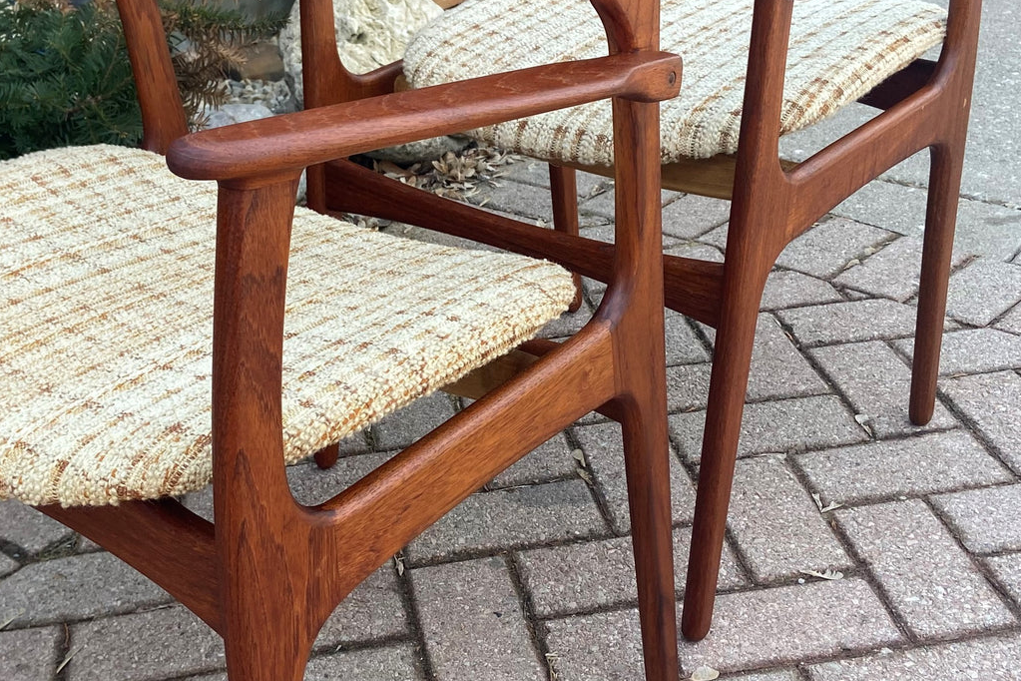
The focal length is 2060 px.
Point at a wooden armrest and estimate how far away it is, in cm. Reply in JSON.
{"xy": [419, 116], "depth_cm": 120.2}
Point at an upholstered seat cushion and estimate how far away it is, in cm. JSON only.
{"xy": [106, 325], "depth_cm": 140.7}
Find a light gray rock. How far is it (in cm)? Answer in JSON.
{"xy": [368, 32], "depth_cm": 278.9}
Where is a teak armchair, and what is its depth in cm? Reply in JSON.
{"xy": [745, 129], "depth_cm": 155.1}
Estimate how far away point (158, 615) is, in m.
1.83
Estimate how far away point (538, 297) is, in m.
1.41
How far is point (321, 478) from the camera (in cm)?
202.2
